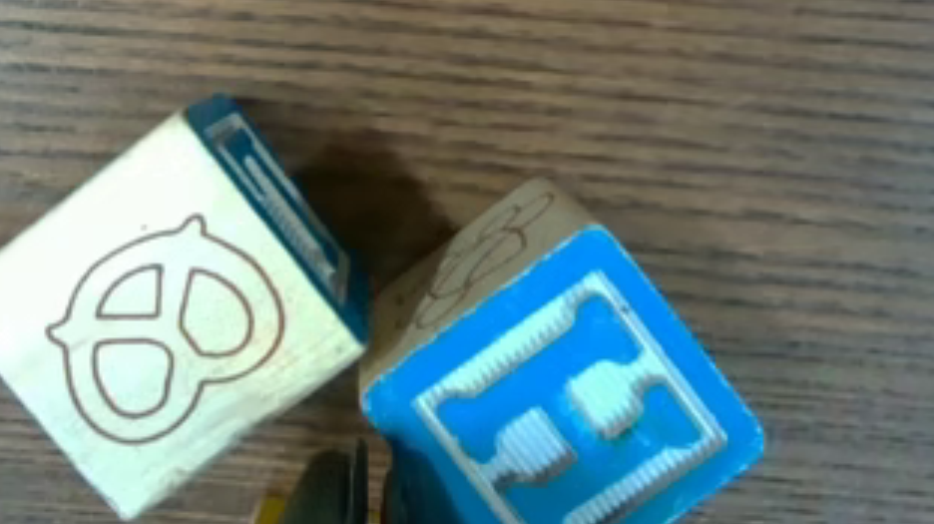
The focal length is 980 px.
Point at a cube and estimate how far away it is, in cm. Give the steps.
Position in the image: (163, 315)
Edge pixels: (78, 188), (256, 421)
Apparent span = √((256 − 78)² + (421 − 188)²) = 293 px
Actual span ≈ 2.8 cm
Depth = focal length × actual span ÷ apparent span = 980 × 2.8 ÷ 293 = 9.4 cm
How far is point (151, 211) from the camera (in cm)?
9.1
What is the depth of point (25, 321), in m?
0.093
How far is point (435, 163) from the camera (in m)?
0.122
